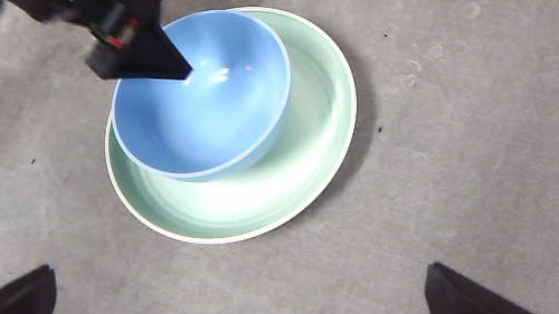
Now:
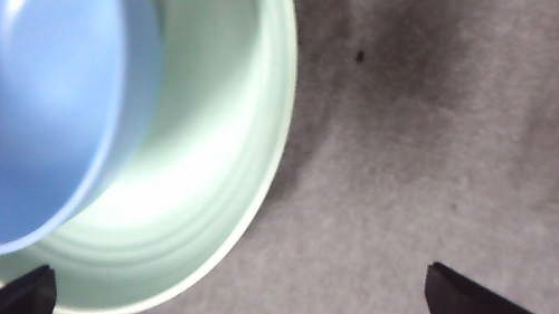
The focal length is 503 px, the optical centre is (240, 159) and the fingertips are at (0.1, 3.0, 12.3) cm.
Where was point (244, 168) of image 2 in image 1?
[315, 177]
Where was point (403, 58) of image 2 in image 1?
[401, 130]
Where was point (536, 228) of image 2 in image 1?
[466, 206]
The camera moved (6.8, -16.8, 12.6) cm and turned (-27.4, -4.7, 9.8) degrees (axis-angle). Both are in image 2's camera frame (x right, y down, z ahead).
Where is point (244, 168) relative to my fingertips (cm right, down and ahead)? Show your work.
In image 1: (315, 177)
Lens distortion: small
Without the rotation = (315, 177) rotated by (27.4, 4.7, -9.8) degrees = (349, -100)
Parallax in y = -100 − 168 = -268 px
Pixels from centre = -100 − 159 = -259 px
Depth = (focal length × move down − pixels from centre × move ahead) ÷ parallax = (503 × (-16.8) − (-259) × 12.6) ÷ (-268) = (-8450.4 − (-3263.4)) ÷ (-268) = -5187 ÷ (-268) = 19.4 cm
Right of the camera = (x − centre x) × depth ÷ focal length = (244 − 240) × 19.4 ÷ 503 = 0.2 cm
Down from the camera = (y − centre y) × depth ÷ focal length = (168 − 159) × 19.4 ÷ 503 = 0.3 cm
Offset = (right, down, depth) − fingertips = (0.2, 0.3, 19.4) − (0.1, 3.0, 12.3) = (0.1, -2.7, 7.1) cm
Between the fingers? no
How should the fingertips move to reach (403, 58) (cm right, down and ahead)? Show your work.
In image 1: (401, 130)
Lens distortion: small
Without the rotation = (401, 130) rotated by (27.4, 4.7, -9.8) degrees = (450, -185)
Parallax in y = -185 − 58 = -243 px
Pixels from centre = -185 − 159 = -344 px
Depth = (focal length × move down − pixels from centre × move ahead) ÷ parallax = (503 × (-16.8) − (-344) × 12.6) ÷ (-243) = (-8450.4 − (-4334.4)) ÷ (-243) = -4116 ÷ (-243) = 16.9 cm
Right of the camera = (x − centre x) × depth ÷ focal length = (403 − 240) × 16.9 ÷ 503 = 5.5 cm
Down from the camera = (y − centre y) × depth ÷ focal length = (58 − 159) × 16.9 ÷ 503 = -3.4 cm
Offset = (right, down, depth) − fingertips = (5.5, -3.4, 16.9) − (0.1, 3.0, 12.3) = (5.4, -6.4, 4.6) cm
Between the fingers? no
